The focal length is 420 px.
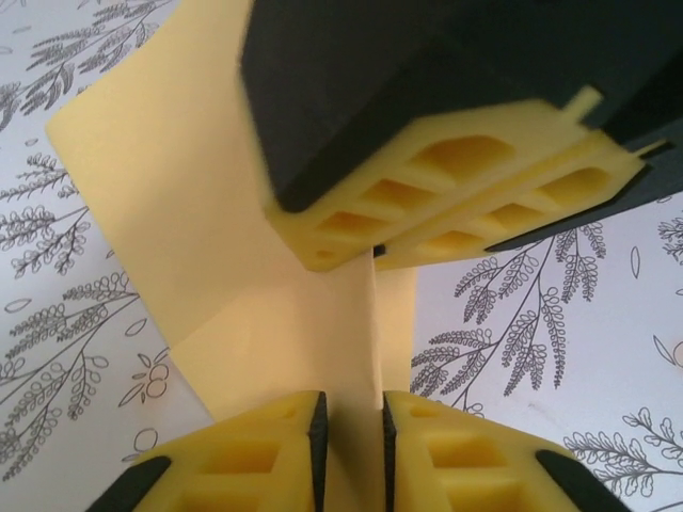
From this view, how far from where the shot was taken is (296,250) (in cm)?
7.5

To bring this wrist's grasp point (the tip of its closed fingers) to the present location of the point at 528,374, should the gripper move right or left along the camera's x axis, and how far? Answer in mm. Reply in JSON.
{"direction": "right", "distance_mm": 48}

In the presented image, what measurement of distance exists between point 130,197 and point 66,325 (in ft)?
0.14

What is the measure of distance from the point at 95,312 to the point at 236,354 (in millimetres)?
45

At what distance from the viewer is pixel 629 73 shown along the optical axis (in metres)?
0.04

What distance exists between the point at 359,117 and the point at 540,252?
10.5cm

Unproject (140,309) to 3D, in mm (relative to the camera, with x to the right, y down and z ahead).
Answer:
(-59, 15, 120)

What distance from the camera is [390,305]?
11.8 cm

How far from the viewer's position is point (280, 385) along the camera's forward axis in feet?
0.35

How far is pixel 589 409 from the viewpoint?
10.7cm

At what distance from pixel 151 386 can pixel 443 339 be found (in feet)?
0.26

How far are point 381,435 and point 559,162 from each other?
0.06 meters

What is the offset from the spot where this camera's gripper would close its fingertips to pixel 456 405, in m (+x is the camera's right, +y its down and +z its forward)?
(0.027, 0.004, 0.014)

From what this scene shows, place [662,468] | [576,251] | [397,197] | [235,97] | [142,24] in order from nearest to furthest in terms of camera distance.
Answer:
[397,197] < [662,468] < [576,251] < [235,97] < [142,24]

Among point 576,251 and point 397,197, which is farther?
point 576,251

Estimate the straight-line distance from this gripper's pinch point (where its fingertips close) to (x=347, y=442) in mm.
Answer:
11

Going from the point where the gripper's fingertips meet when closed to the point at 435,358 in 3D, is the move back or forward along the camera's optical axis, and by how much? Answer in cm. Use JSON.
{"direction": "forward", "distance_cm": 2.0}

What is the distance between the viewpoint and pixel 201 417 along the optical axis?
4.20 inches

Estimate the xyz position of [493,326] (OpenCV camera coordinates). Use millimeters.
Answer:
(42, 20, 117)

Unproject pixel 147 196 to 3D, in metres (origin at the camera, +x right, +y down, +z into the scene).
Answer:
(-0.064, -0.019, 0.135)

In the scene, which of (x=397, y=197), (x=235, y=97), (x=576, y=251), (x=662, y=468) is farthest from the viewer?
(x=235, y=97)

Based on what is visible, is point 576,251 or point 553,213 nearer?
point 553,213

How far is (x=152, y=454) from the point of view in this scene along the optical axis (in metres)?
0.06

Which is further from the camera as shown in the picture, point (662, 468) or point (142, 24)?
point (142, 24)

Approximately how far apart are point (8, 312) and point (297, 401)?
0.10 metres

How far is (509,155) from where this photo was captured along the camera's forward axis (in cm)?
4.9

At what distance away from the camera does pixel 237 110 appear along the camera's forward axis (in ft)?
0.50
